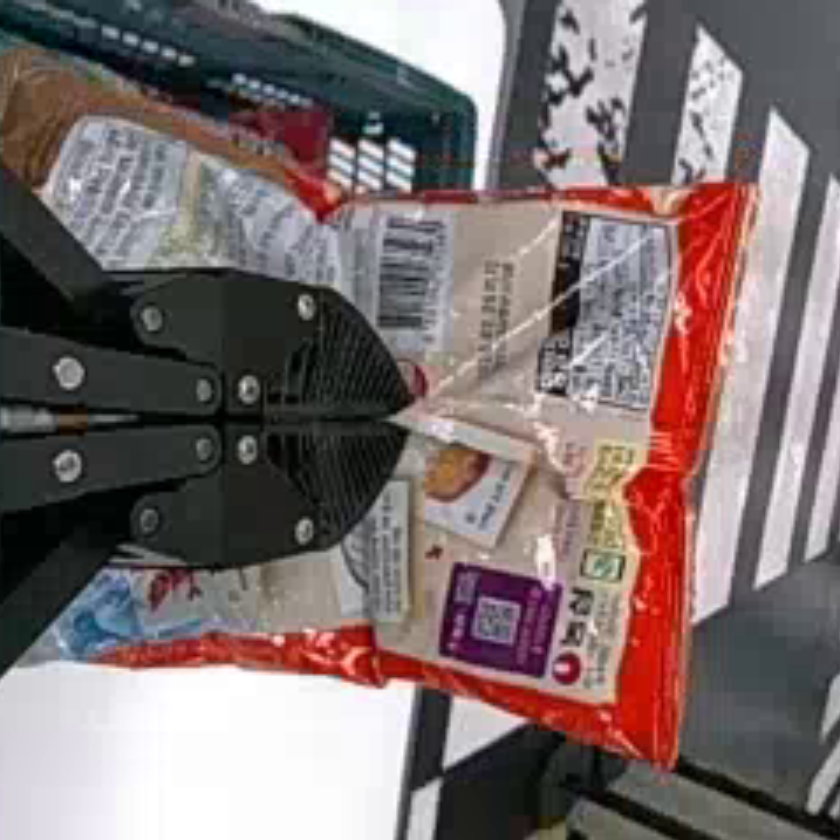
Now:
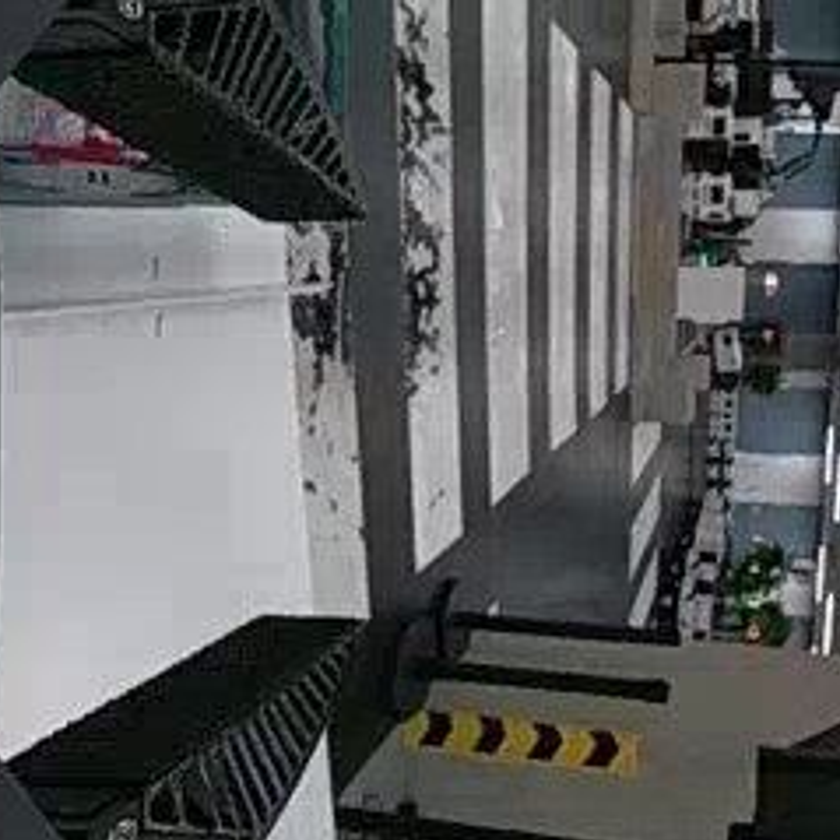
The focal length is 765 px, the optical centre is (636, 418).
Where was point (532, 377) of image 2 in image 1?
[748, 511]
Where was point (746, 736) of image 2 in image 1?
out of view
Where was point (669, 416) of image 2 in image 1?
out of view
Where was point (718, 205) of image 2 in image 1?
out of view
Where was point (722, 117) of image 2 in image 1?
out of view
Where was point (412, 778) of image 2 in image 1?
out of view
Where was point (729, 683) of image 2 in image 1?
out of view
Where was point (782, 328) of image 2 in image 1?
out of view
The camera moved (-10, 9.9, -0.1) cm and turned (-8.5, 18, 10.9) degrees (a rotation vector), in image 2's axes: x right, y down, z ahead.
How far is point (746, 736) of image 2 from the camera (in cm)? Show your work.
Match in image 1: out of view, so can't triangulate
Depth by eye ≈ 255.1 cm
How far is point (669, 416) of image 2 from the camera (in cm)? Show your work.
Match in image 1: out of view, so can't triangulate
Depth by eye ≈ 689.0 cm
